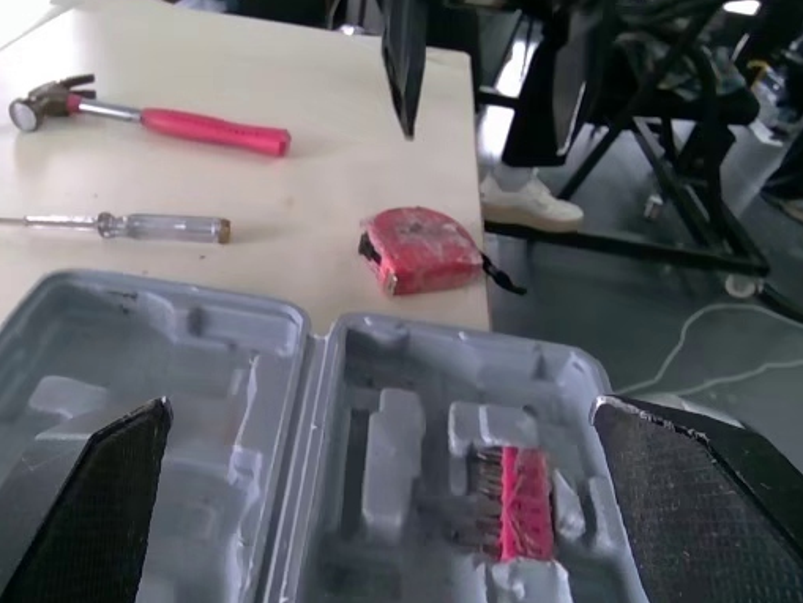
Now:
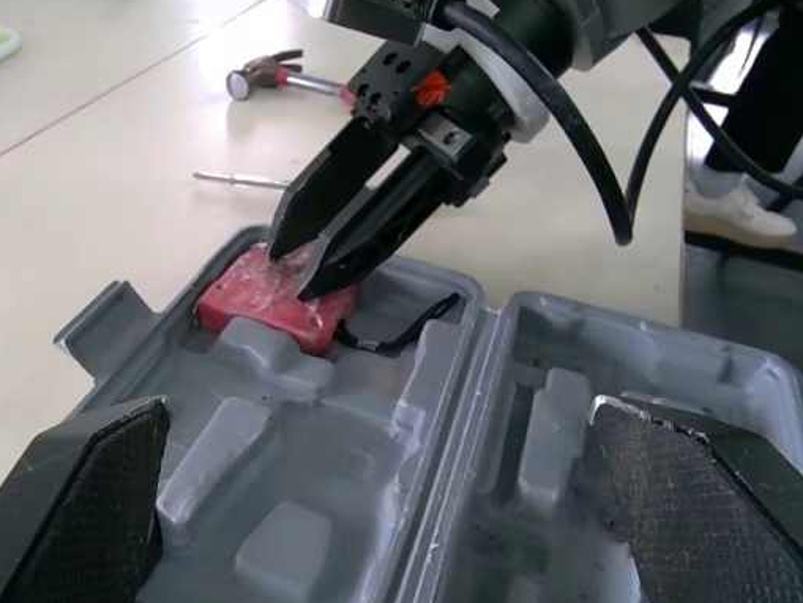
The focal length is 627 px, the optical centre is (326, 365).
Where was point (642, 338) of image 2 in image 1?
[463, 346]
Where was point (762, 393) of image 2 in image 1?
[572, 385]
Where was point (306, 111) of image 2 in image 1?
[104, 140]
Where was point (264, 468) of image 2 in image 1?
hidden
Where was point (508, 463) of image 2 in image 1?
[351, 493]
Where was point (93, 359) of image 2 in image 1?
out of view
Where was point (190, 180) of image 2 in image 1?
out of view
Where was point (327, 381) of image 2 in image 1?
hidden
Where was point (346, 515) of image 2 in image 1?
[190, 580]
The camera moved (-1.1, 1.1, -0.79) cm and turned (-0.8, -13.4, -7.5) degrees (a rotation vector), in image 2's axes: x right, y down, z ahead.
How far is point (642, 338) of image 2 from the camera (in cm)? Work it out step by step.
In image 1: (463, 346)
Lens distortion: small
Corrected for the turn = (463, 346) rotated by (0.8, 13.4, 7.5) degrees = (630, 365)
Disparity in y = 365 − 338 = 27 px
Pixels from centre = 365 − 365 = 0 px
Depth = (focal length × move down − pixels from centre × move ahead) ÷ disparity = (627 × 1.1 − 0 × (-0.79)) ÷ 27 = (689.7 − 0) ÷ 27 = 689.7 ÷ 27 = 25.5 cm
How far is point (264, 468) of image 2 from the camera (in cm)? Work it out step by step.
In image 1: hidden, so can't triangulate
Depth ≈ 21.7 cm
